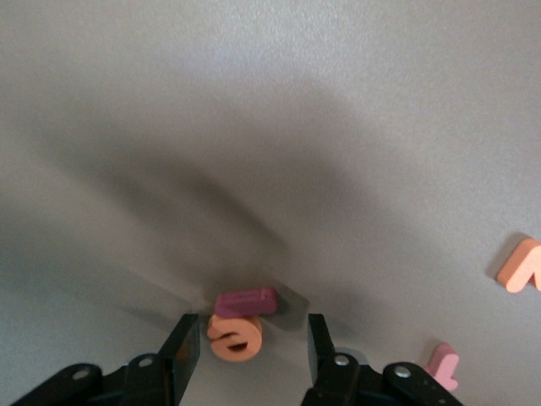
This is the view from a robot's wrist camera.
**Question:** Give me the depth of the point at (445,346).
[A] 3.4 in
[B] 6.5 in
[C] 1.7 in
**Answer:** B

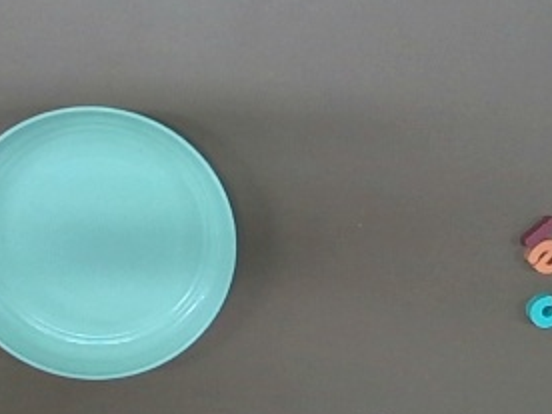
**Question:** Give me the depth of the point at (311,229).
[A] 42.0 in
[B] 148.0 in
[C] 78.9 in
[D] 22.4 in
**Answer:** D

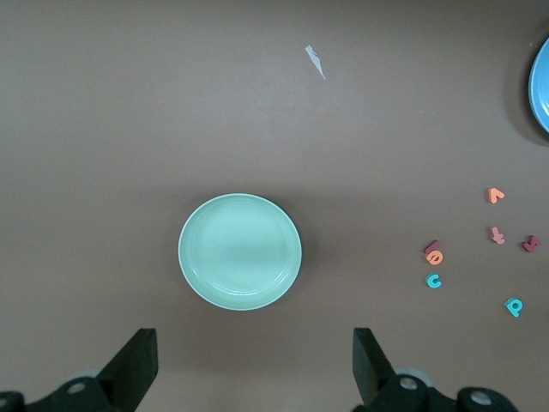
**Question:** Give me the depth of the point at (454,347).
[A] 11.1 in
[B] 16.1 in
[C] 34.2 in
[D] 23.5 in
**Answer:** D

